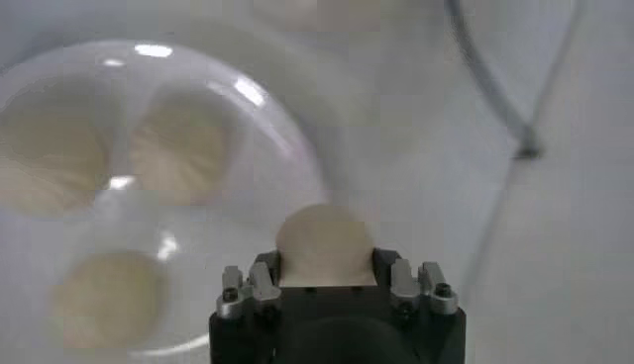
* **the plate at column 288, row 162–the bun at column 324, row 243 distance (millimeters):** 109
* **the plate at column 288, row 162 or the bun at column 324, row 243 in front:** bun
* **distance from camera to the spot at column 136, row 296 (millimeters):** 290
